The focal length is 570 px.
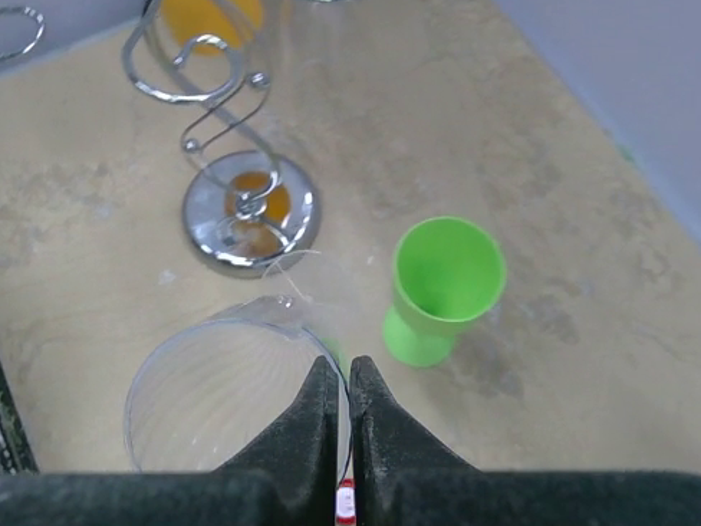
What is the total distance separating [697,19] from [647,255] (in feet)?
0.762

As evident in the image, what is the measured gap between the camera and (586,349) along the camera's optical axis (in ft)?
1.867

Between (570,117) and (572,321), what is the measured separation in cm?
26.0

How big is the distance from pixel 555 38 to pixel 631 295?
33.3cm

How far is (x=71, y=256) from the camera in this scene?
1.960 ft

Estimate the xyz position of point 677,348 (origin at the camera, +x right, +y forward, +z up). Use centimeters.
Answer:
(33.6, 57.1, -8.8)

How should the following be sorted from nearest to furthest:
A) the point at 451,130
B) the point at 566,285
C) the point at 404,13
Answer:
the point at 566,285 < the point at 451,130 < the point at 404,13

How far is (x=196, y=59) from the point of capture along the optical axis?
707 mm

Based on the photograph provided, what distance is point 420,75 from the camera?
706mm

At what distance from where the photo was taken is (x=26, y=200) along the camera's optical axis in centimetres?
62.3

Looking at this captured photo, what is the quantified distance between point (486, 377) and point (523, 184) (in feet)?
0.754

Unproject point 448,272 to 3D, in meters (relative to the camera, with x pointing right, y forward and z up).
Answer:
(0.083, 0.477, -0.008)

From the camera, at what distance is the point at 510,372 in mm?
557

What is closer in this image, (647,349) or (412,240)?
(412,240)

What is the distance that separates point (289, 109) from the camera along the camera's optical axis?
0.680m

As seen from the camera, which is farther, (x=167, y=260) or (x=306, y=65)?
(x=306, y=65)

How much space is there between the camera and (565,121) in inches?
26.93

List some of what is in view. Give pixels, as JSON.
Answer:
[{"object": "wine glass rack", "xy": [250, 209]}]
